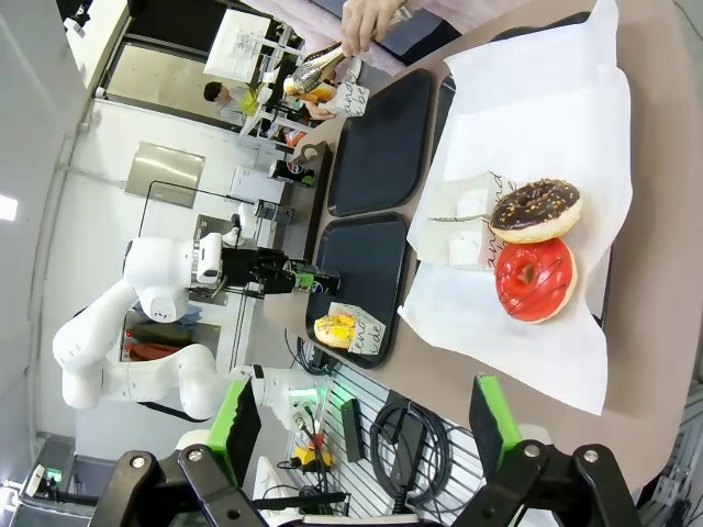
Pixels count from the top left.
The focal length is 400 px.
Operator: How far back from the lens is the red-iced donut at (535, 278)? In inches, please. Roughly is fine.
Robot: It's 13 in away.
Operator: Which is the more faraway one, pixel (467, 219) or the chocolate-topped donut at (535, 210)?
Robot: Pixel (467, 219) is the more distant one.
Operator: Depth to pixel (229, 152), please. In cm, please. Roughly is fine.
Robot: It's about 365 cm away.
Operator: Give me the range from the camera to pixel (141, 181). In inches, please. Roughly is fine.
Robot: It's about 134 in away.
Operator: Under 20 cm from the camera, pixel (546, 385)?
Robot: No
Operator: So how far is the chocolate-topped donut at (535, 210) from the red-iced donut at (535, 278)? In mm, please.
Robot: Looks like 63 mm.
